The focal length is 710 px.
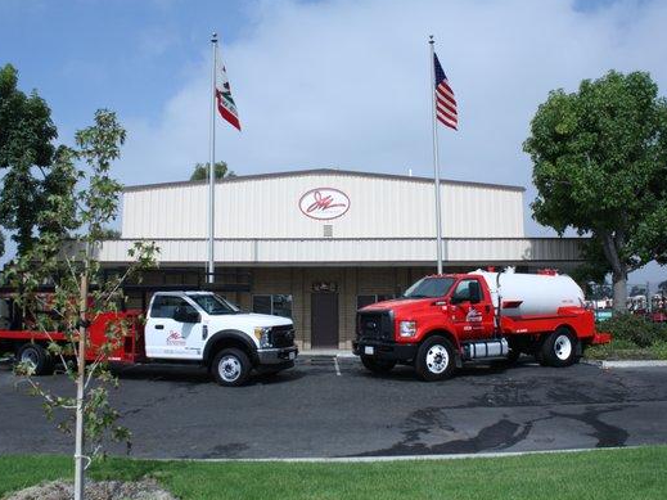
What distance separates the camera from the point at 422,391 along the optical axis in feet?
45.8

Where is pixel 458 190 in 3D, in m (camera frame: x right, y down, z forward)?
(4.76, -2.26, 27.07)

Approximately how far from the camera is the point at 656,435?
32.2ft

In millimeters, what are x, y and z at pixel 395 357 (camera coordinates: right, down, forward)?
(1312, 2299, 15038)

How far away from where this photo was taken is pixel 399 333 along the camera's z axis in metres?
15.0

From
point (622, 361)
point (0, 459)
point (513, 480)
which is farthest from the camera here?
point (622, 361)

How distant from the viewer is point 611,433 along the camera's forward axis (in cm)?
998

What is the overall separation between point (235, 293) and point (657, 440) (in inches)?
743

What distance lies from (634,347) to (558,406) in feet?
26.3

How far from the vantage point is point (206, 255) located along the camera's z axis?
80.5 ft

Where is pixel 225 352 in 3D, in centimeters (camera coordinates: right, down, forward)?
(-229, 218, 1491)

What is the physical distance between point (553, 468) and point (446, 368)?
8085 millimetres

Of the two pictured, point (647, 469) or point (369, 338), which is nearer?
point (647, 469)

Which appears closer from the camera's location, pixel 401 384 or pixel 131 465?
pixel 131 465

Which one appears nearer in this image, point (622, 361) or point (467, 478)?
point (467, 478)

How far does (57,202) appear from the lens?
622 centimetres

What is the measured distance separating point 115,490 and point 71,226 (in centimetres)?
248

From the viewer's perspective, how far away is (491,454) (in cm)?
867

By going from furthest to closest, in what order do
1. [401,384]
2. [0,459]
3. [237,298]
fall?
1. [237,298]
2. [401,384]
3. [0,459]

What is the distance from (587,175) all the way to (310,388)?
35.2 ft

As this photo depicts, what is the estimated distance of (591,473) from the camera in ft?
22.6

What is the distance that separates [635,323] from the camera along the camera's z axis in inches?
791

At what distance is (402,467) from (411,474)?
0.54 metres
